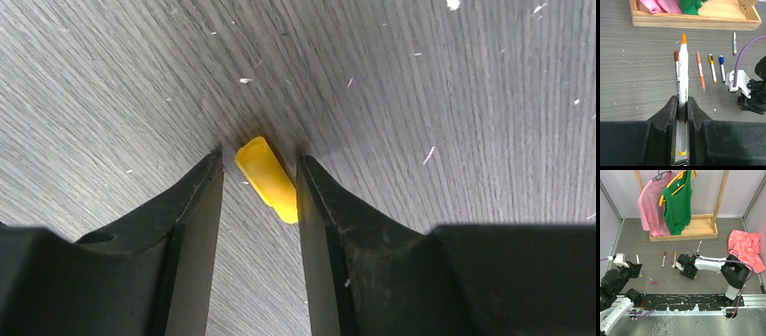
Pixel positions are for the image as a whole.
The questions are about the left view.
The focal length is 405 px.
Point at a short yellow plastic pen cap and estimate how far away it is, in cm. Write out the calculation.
Pixel: (270, 180)
Opposite edges: (257, 192), (286, 173)
Size in pixels = √((286 - 257)² + (192 - 173)²) = 35 px
Real size ≈ 1.3 cm
Depth = focal length × real size / size in pixels = 405 × 1.3 / 35 = 15.0 cm
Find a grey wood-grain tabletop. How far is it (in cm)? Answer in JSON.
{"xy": [95, 16], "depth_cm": 11.1}
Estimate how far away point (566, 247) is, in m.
0.033
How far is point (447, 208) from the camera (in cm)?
17.3
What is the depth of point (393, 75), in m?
0.126
